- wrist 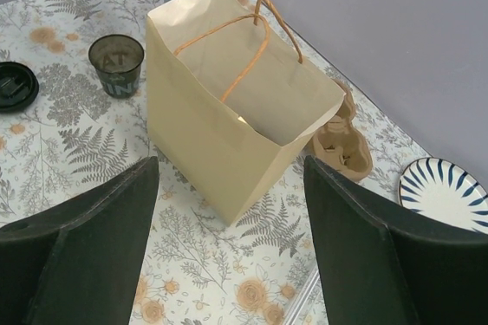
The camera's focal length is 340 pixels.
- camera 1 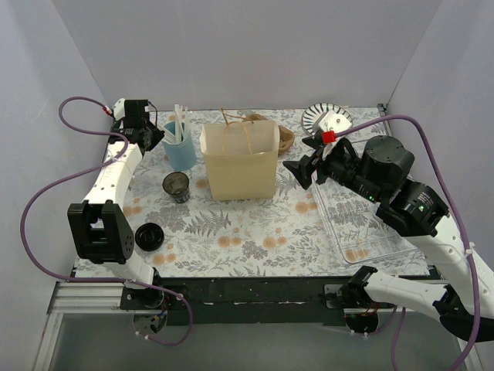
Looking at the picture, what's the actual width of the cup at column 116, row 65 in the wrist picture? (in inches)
Looks like 3.3 inches.
